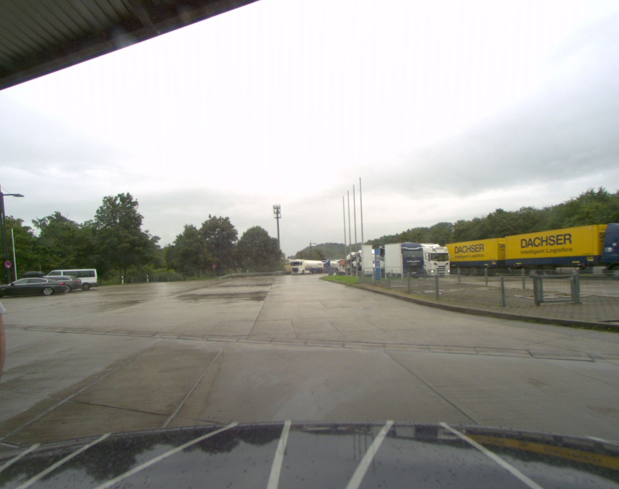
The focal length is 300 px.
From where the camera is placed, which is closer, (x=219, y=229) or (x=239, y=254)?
(x=239, y=254)

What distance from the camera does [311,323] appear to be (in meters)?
8.61

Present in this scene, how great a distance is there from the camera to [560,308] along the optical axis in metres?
9.34

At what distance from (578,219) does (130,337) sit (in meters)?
50.8

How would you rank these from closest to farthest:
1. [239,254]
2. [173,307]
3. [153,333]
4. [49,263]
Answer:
1. [153,333]
2. [173,307]
3. [49,263]
4. [239,254]

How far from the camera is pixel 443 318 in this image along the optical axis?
9327 millimetres

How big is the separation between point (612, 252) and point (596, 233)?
162 cm

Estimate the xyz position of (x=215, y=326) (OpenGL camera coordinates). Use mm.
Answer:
(-2782, -2377, -8368)

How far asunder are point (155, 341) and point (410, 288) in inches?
424

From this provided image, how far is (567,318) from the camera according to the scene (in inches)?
315

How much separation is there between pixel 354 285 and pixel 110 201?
124 ft

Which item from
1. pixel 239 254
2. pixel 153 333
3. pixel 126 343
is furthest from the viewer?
pixel 239 254

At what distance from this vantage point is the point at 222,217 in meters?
61.2

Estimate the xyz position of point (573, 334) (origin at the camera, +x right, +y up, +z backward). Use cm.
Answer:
(574, -200, -693)

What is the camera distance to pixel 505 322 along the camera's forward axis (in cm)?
814

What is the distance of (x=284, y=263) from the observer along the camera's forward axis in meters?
72.9

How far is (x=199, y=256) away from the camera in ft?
195

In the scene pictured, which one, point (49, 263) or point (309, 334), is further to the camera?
point (49, 263)

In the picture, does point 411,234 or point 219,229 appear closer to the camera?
point 219,229

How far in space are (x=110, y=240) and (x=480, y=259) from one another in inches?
1763

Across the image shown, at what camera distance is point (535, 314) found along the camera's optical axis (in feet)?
28.0

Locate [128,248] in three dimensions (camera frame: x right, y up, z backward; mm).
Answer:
(-24672, -600, -39040)

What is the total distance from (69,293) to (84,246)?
18639mm
